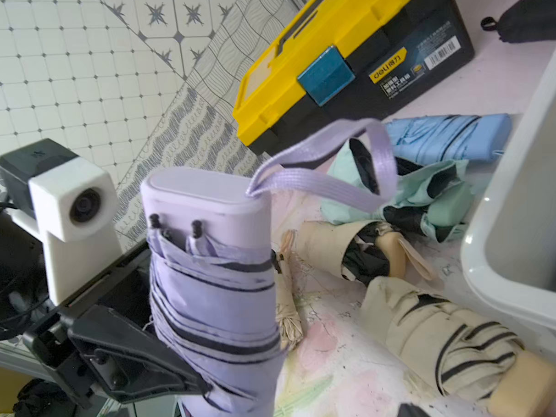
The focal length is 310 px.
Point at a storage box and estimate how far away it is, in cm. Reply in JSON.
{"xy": [375, 40], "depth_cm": 41.1}
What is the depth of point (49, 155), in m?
0.157
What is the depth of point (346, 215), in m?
0.399
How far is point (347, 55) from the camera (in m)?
0.428
